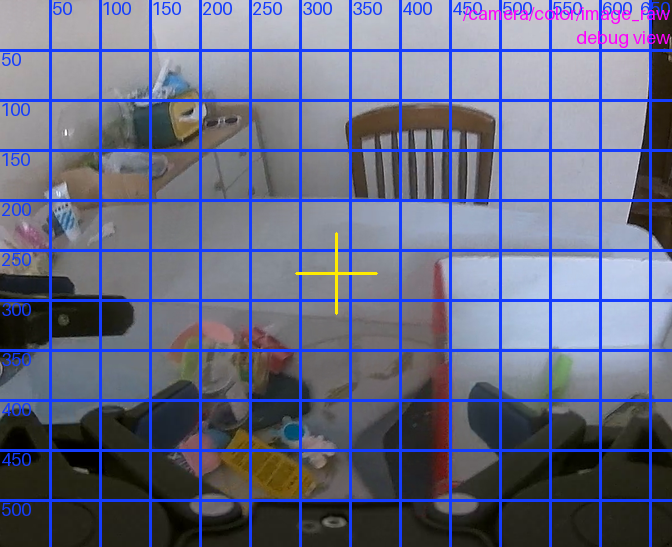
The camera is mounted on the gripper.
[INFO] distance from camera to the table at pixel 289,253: 23.2 inches
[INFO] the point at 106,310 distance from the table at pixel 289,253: 16.3 inches
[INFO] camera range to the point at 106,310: 7.2 inches
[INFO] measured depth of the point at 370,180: 51.2 inches
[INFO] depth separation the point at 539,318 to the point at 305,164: 40.1 inches
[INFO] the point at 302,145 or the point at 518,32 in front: the point at 518,32
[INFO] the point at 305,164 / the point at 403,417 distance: 45.7 inches
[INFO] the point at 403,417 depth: 13.7 inches
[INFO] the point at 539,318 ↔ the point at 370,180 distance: 39.3 inches
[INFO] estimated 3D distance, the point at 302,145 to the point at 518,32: 30.9 inches
